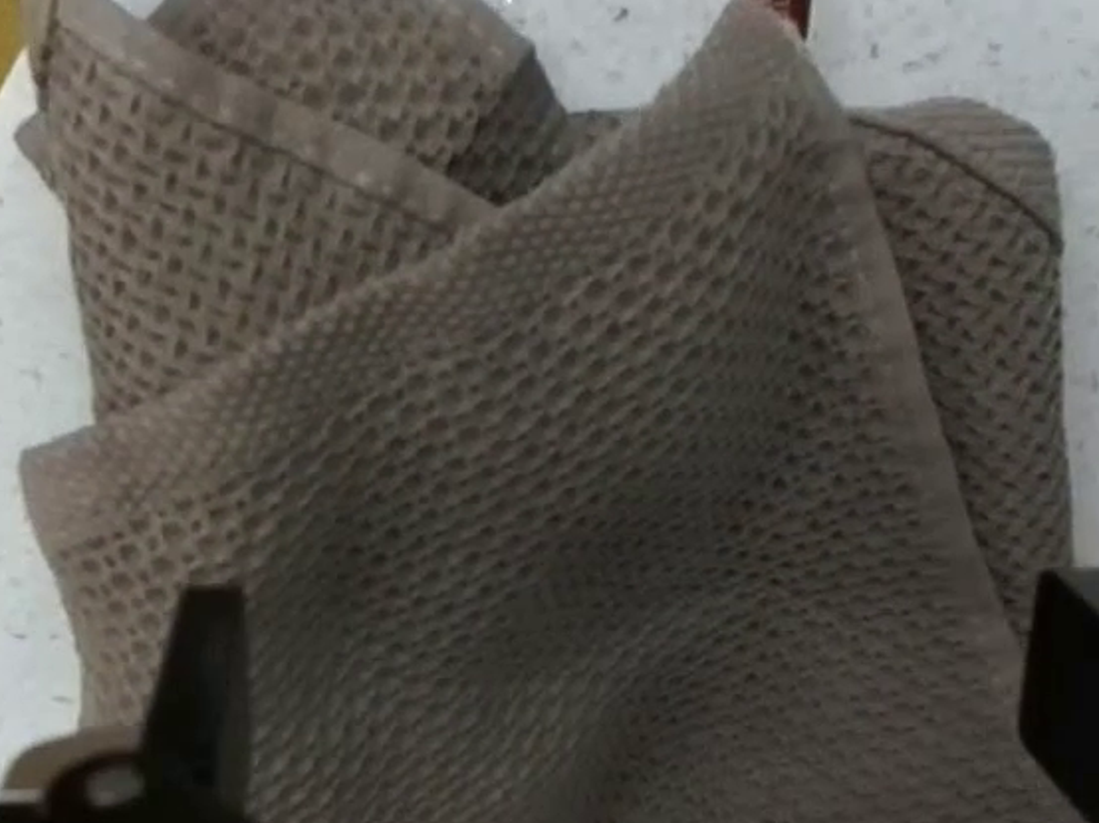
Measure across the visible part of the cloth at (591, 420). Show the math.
Physical size ≈ 18.2 cm
Edge pixels: (91, 361), (1064, 476)
Size in pixels = √((1064 - 91)² + (476 - 361)²) = 980 px
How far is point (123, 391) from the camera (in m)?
0.24
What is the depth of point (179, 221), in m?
0.22
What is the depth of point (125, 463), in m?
0.24
